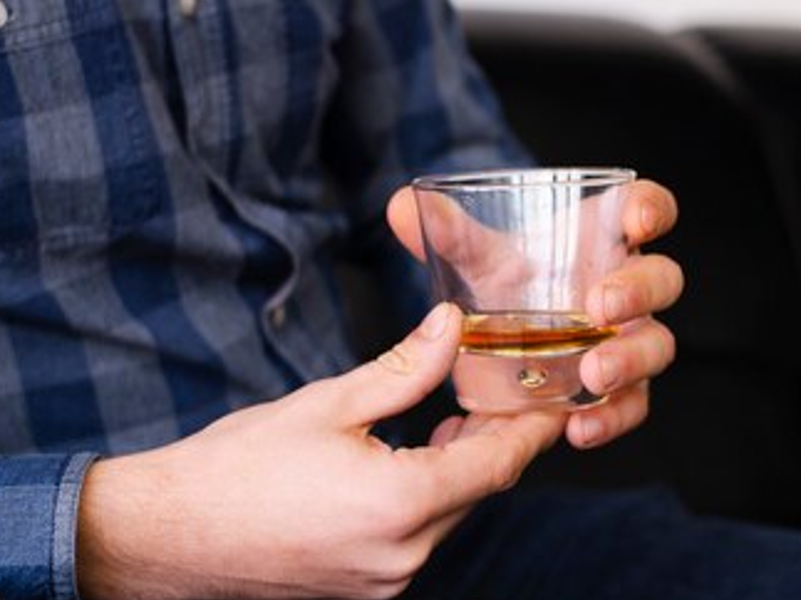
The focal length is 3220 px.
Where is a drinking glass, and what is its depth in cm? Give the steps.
Location: (524, 276)
Edge pixels: (519, 410), (526, 169)
Span in pixels = sqrt((526 - 519)**2 + (410 - 169)**2) = 241 px
Real span ~ 9.0 cm
Depth = focal length * real span / span in pixels = 3220 * 9.0 / 241 = 120.2 cm
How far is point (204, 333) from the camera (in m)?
1.347
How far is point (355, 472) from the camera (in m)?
1.137
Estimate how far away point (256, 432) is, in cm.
115.2
